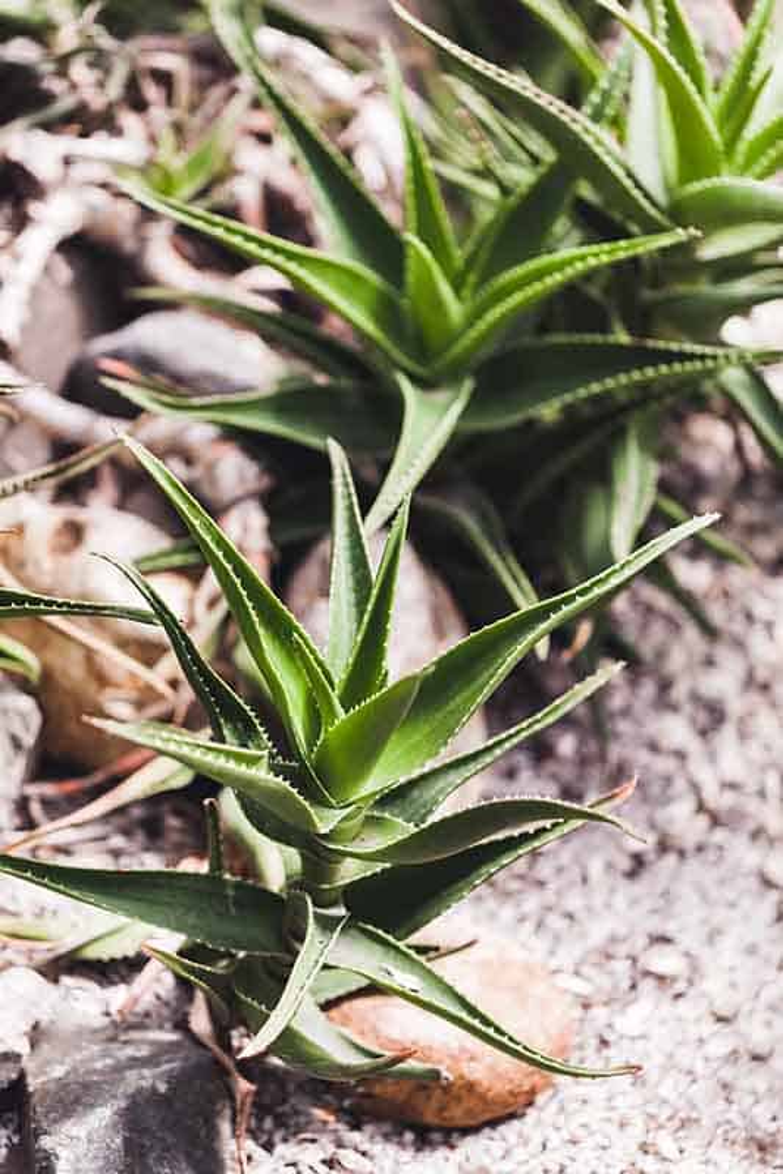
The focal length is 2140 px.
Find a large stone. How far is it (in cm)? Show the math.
Position in the image: (409, 625)
Edge pixels: (318, 546), (485, 737)
Apparent span = √((485 - 318)² + (737 - 546)²) = 254 px
Physical span ≈ 9.6 cm
Distance from the camera = focal length · physical span / apparent span = 2140 · 9.6 / 254 = 80.9 cm
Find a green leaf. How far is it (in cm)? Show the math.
Position in the image: (497, 659)
Edge pixels: (373, 774), (714, 515)
Apparent span = √((714 - 373)² + (774 - 515)²) = 428 px
Physical span ≈ 12.7 cm
Distance from the camera = focal length · physical span / apparent span = 2140 · 12.7 / 428 = 63.5 cm
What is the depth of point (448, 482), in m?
0.828
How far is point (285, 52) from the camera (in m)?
0.975
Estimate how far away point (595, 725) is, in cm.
85.3
